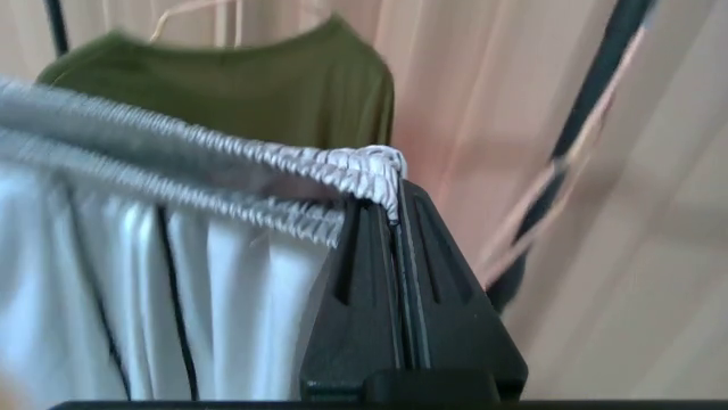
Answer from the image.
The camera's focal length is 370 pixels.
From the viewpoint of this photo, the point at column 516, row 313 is 24 in away.
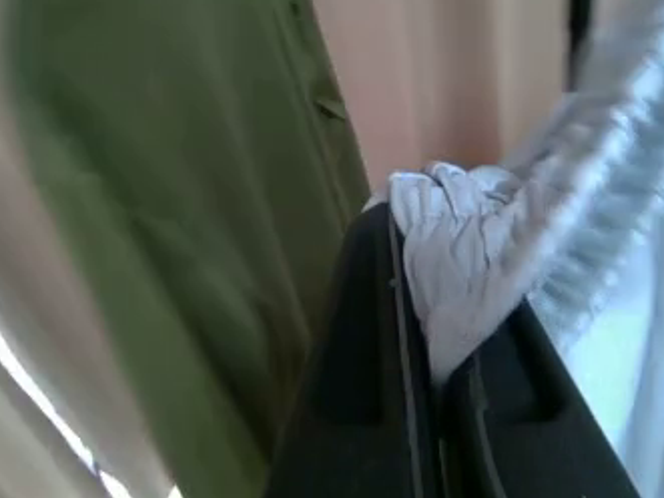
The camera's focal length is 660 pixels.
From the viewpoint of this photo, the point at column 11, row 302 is 25 in away.
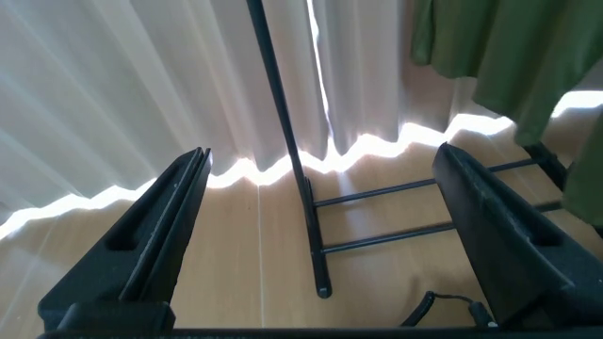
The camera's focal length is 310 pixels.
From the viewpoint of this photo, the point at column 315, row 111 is 31 in away.
